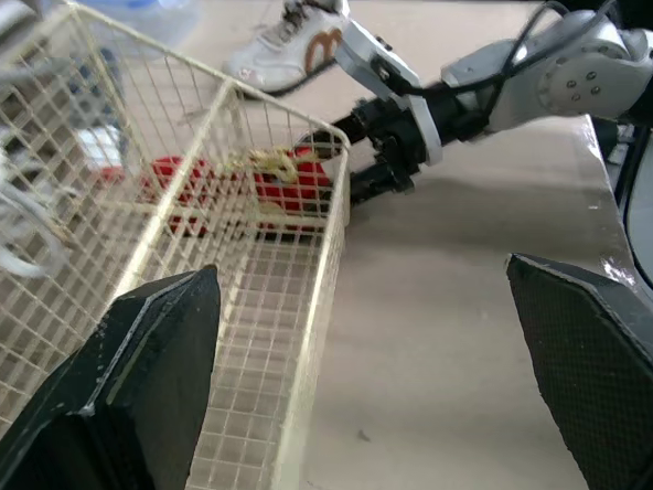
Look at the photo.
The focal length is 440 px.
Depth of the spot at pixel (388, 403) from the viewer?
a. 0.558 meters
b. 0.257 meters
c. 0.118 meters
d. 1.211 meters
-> b
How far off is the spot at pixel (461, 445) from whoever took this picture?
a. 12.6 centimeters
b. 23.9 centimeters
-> b
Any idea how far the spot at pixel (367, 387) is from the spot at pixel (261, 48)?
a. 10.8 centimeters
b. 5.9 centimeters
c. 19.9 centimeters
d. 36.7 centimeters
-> d
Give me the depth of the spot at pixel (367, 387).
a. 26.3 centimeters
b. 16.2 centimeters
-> a
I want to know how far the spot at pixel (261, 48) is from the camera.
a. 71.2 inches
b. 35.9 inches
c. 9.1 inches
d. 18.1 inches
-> d
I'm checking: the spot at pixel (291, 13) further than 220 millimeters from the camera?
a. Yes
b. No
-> a
